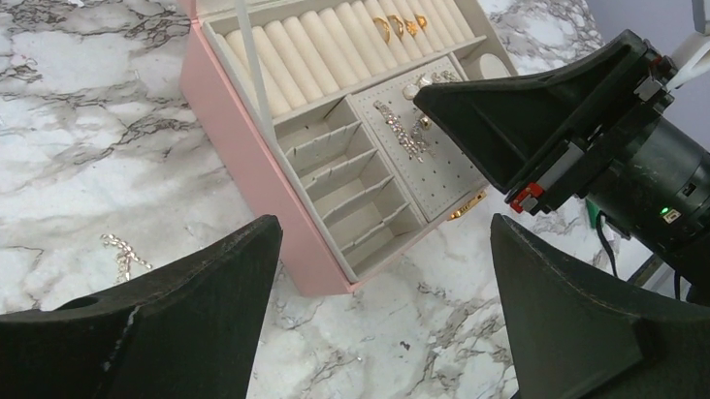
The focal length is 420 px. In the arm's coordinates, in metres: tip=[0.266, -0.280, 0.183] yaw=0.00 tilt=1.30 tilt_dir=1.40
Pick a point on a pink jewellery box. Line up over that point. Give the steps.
Pink jewellery box: pixel (350, 9)
Spot straight below the gripper: (260, 278)
Offset right in the image ≈ 0.021 m
Offset up in the image ≈ 0.181 m
Image right, in the arm's axes = (cos(yaw), sin(yaw)) = (cos(0.00), sin(0.00)) = (1.000, 0.000)
Image up, in the arm's axes = (-sin(yaw), cos(yaw)) = (0.000, 1.000)
Move = offset right × image right + offset up × image up = 0.021 × (1.000, 0.000) + 0.181 × (0.000, 1.000) = (0.021, 0.181) m
Goal = tip + move = (0.266, -0.280) + (0.021, 0.181) = (0.287, -0.099) m
Distance to move = √(0.021² + 0.181²) = 0.182 m
Lined up to begin with (within 0.02 m)? 0.182 ≥ 0.02, so no
